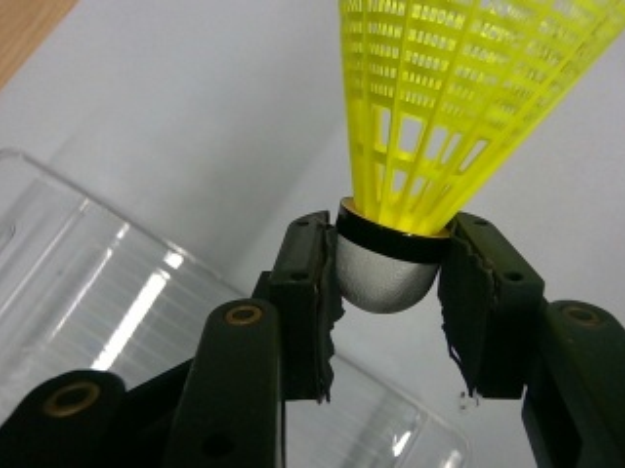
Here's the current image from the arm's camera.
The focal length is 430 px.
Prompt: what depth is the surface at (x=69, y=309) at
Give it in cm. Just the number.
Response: 26.9

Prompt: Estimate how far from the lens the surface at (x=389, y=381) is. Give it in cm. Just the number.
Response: 25.8

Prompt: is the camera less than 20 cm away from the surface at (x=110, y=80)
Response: No

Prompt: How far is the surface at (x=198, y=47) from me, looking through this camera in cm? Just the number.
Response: 29.8

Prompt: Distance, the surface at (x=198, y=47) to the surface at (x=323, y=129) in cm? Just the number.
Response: 10.4

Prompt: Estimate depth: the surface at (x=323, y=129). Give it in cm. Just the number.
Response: 28.6

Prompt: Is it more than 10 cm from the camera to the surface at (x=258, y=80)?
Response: Yes

